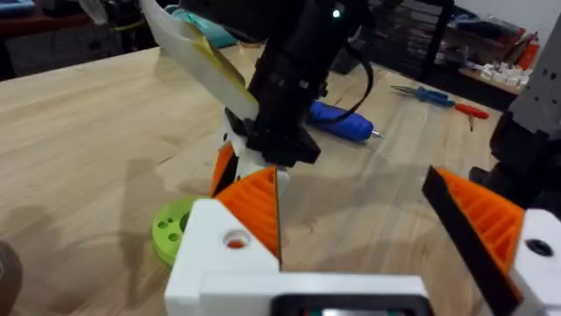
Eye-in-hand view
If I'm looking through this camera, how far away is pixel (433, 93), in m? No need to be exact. Roughly 0.80 m
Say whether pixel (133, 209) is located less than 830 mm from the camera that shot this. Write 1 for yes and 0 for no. 1
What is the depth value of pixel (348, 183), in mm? Roughly 460 mm
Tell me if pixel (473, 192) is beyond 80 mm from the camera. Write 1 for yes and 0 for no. 1
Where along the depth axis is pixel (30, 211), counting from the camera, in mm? Roughly 323 mm
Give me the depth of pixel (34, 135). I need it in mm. Roughly 417 mm
